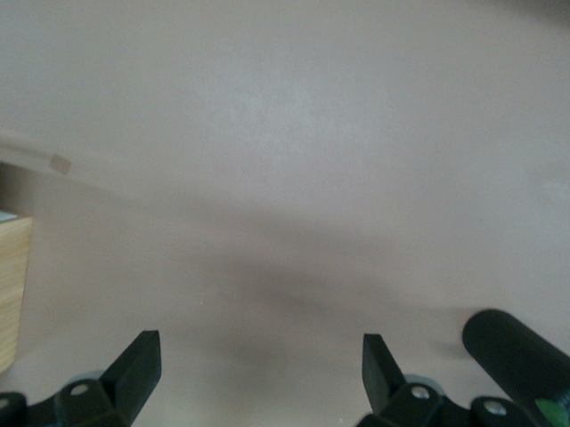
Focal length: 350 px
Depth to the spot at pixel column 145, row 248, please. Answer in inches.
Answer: 21.1 in
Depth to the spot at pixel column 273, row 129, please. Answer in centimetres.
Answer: 51.0 cm
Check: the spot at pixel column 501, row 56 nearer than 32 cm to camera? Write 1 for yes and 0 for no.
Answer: 0
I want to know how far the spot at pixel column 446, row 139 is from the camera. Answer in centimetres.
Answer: 51.4 cm
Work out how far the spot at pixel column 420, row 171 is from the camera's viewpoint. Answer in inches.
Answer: 20.5 in
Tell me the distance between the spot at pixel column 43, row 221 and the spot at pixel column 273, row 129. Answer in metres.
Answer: 0.384 m
